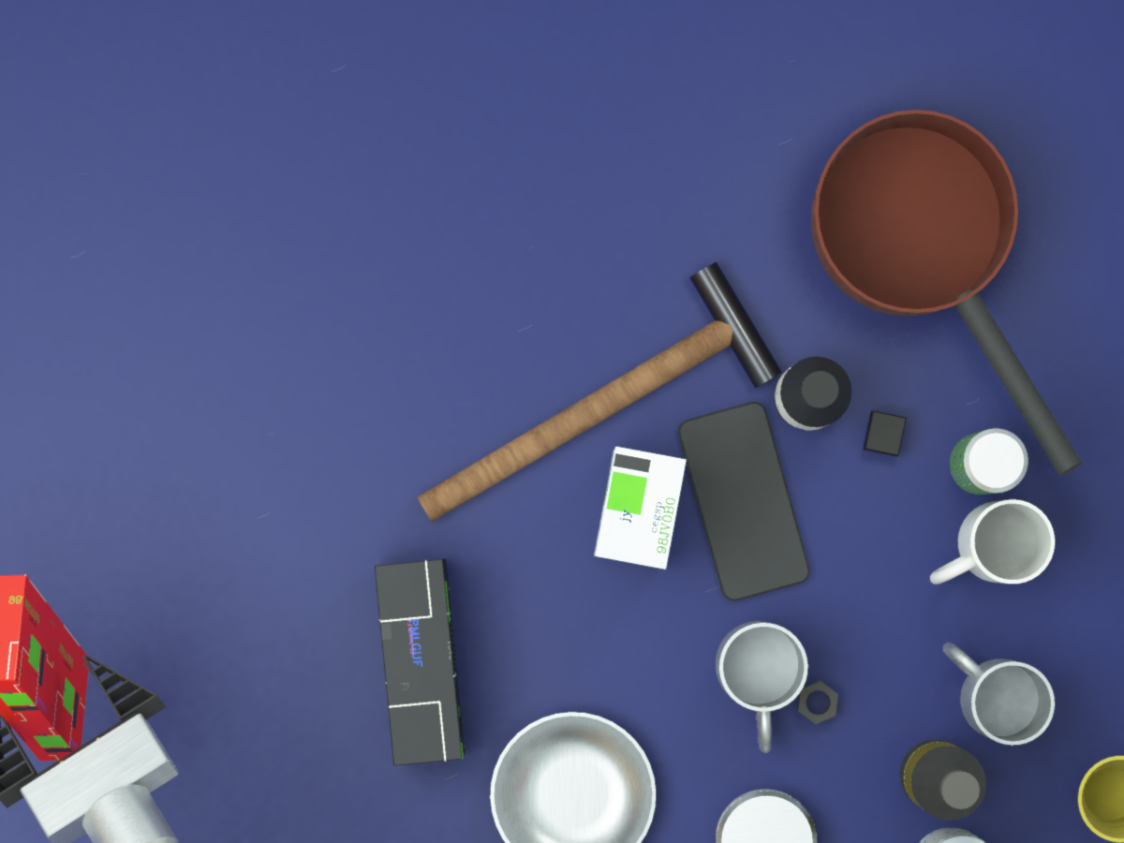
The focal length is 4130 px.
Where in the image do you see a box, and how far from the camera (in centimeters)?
[640,508], 338.4 centimeters

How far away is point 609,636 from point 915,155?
19.24 inches

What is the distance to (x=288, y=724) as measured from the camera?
353.5 centimetres

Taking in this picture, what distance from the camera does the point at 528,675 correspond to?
3.536 m

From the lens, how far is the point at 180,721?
3.535 meters

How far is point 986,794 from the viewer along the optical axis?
139.10 inches

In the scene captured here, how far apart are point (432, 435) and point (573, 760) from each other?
11.94 inches

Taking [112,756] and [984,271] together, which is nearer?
[112,756]

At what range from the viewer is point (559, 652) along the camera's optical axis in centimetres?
353.7

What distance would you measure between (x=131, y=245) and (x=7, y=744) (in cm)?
48.9

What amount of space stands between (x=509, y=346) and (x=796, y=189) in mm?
281

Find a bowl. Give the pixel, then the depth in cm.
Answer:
(572, 783), 352.9 cm

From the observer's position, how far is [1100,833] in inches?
136.10

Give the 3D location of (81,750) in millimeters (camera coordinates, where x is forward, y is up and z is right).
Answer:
(3260, -260, -379)

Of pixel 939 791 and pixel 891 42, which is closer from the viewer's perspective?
pixel 939 791

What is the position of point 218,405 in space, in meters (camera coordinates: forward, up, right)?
(3.543, 0.014, -0.294)

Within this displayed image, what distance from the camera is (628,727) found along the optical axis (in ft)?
11.597

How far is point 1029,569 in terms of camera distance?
349.7 centimetres
